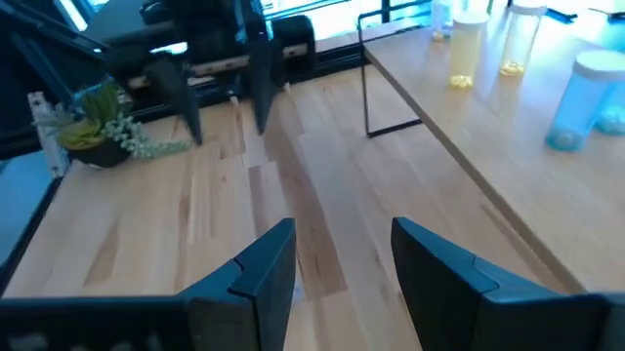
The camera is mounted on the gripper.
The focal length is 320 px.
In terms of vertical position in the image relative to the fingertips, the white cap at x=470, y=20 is further up.
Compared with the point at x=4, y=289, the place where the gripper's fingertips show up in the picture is higher.
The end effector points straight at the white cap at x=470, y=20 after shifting 109 mm to the right and 83 mm up.
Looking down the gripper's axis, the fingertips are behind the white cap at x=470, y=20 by 181 mm.
